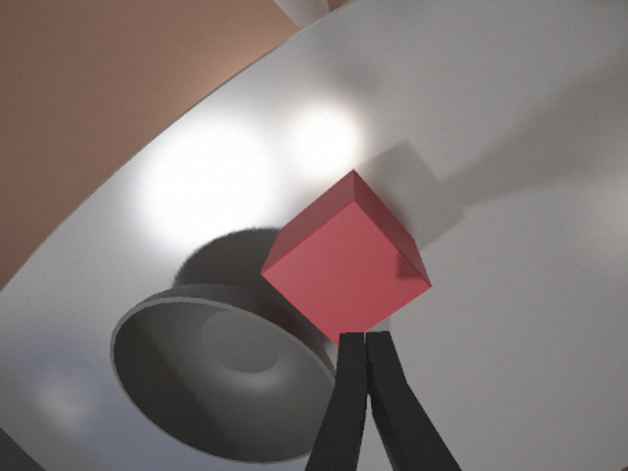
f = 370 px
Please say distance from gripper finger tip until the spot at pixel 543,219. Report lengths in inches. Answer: About 6.2 inches straight-line.
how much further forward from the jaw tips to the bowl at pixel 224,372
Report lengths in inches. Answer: 3.9 inches or so.
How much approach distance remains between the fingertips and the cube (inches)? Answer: 1.8 inches more.
